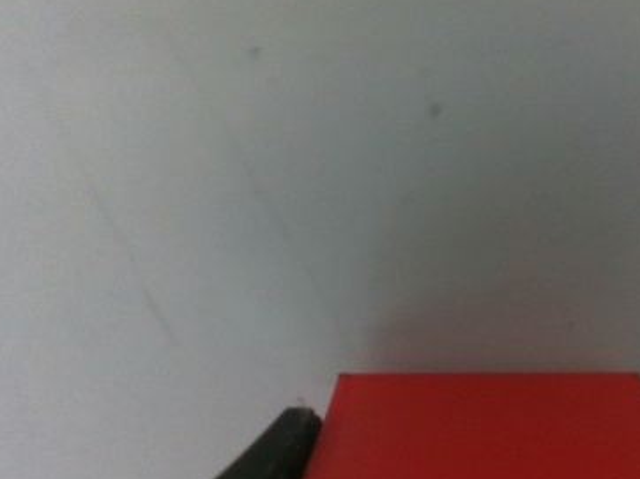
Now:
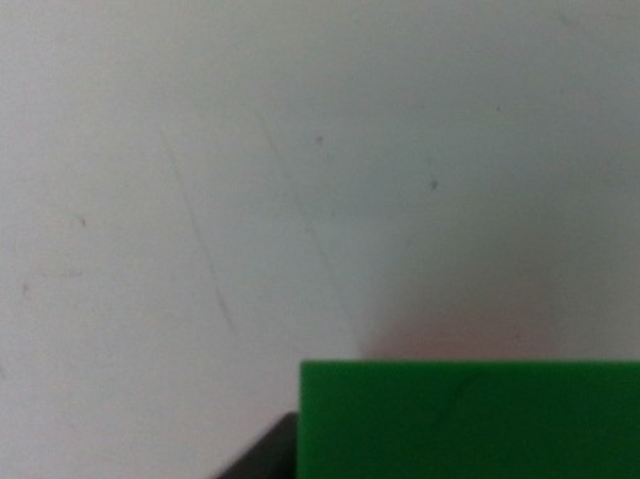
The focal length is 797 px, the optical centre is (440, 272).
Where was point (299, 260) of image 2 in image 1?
[253, 236]
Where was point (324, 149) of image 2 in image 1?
[272, 64]
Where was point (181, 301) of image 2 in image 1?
[97, 305]
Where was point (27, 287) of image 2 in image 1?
out of view
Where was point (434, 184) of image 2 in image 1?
[440, 106]
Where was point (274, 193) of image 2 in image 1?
[207, 139]
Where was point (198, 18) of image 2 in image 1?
out of view
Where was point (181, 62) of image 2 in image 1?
out of view
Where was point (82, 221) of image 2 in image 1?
out of view
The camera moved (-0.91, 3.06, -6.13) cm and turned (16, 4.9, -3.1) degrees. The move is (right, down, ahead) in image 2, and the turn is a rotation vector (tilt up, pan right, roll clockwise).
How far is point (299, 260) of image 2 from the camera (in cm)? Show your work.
Same point in image 1: (253, 236)
Lens distortion: small
Corrected for the turn = (253, 236) rotated by (-16, -4.9, 3.1) degrees = (169, 451)
Shift in y = 451 − 260 = 191 px
Pixels from centre = 451 − 272 = 179 px
Depth = (focal length × move down − pixels from centre × move ahead) / shift = (797 × 3.06 − 179 × (-6.13)) / 191 = (2438.82 − (-1097.27)) / 191 = 3536.09 / 191 = 18.5 cm
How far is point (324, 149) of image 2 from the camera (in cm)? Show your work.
Same point in image 1: (272, 64)
Lens distortion: small
Corrected for the turn = (272, 64) rotated by (-16, -4.9, 3.1) degrees = (212, 279)
Shift in y = 279 − 149 = 130 px
Pixels from centre = 279 − 272 = 7 px
Depth = (focal length × move down − pixels from centre × move ahead) / shift = (797 × 3.06 − 7 × (-6.13)) / 130 = (2438.82 − (-42.91)) / 130 = 2481.73 / 130 = 19.1 cm
